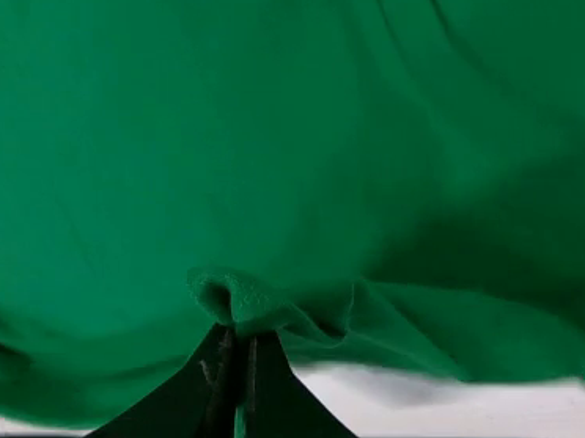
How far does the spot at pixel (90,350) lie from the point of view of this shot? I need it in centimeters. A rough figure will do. I'd estimate 38 centimetres.
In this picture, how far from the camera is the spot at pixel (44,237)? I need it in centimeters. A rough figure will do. 37 centimetres from the camera.
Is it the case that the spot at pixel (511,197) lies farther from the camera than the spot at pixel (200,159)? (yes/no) no
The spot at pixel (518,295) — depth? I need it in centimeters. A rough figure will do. Roughly 23 centimetres.
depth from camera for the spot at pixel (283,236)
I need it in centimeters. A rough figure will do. About 28 centimetres.
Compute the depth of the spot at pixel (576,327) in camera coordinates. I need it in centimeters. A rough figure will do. Close to 22 centimetres.
